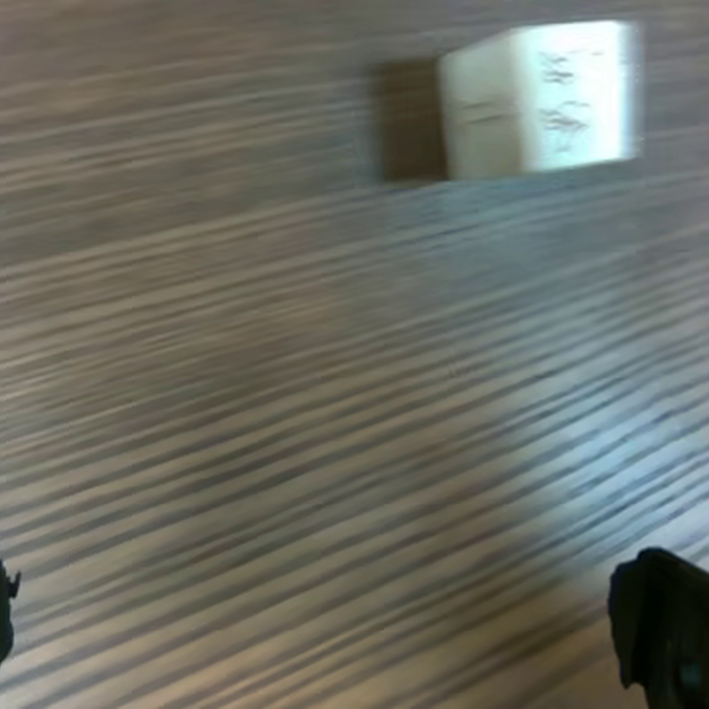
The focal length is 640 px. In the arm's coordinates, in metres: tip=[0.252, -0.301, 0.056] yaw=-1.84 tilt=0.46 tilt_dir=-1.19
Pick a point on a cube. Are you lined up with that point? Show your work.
Cube: pixel (538, 89)
Where the gripper would land: (222, 448)
Offset right in the image ≈ 0.062 m
Offset up in the image ≈ 0.083 m
Image right, in the arm's axes = (cos(yaw), sin(yaw)) = (cos(-1.84), sin(-1.84)) = (-0.266, -0.964)
Image up, in the arm's axes = (-sin(yaw), cos(yaw)) = (0.964, -0.266)
Move = offset right × image right + offset up × image up = 0.062 × (-0.266, -0.964) + 0.083 × (0.964, -0.266) = (0.064, -0.082) m
Goal = tip + move = (0.252, -0.301) + (0.064, -0.082) = (0.316, -0.383) m
Length of the move = √(0.064² + (-0.082)²) = 0.104 m
Lined up (within 0.02 m)? 0.104 ≥ 0.02, so no
